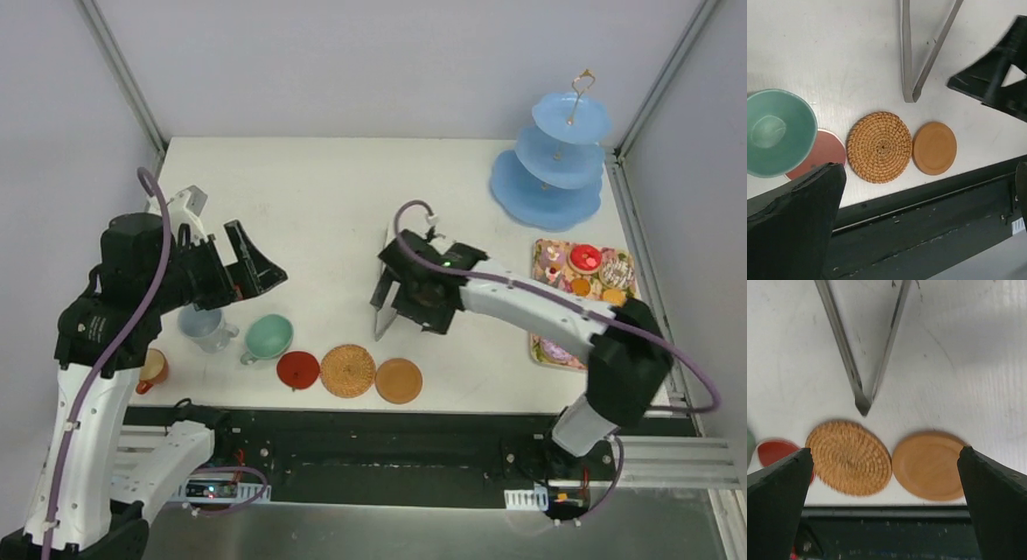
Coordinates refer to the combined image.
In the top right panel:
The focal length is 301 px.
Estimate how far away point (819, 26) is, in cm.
40.0
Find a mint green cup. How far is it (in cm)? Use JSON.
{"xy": [770, 132], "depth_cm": 36.5}
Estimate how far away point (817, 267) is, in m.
0.117
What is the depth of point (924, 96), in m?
0.502
